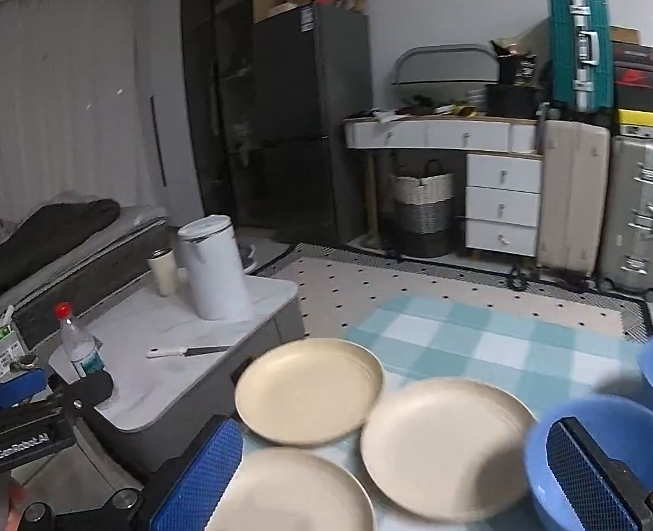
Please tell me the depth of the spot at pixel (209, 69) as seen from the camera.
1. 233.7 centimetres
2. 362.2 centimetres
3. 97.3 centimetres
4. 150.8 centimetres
1

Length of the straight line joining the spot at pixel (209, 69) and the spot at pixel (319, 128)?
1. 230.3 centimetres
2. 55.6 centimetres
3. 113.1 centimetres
3

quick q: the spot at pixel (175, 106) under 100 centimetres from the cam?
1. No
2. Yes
1

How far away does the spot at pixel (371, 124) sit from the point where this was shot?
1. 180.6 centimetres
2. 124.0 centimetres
1

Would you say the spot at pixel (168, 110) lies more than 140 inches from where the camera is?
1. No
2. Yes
1

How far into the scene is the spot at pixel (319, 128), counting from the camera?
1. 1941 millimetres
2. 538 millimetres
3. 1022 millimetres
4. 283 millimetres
1

